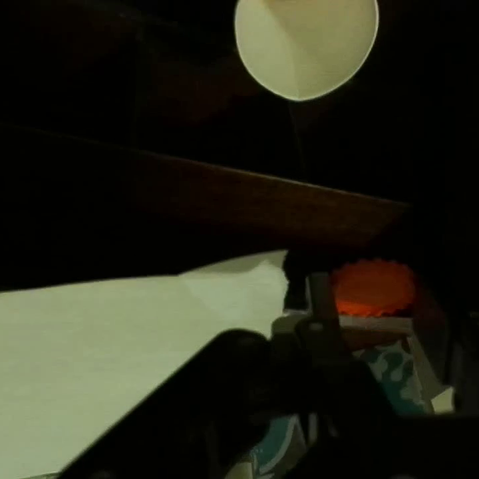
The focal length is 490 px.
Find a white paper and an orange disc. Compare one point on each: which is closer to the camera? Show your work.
White paper: pixel (2, 373), depth ≈ 25.2 cm
Orange disc: pixel (372, 283), depth ≈ 16.3 cm
Compare the depths: 16.3 < 25.2
Closer: orange disc
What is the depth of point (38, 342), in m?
0.23
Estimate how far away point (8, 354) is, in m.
0.24
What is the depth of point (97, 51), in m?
0.38
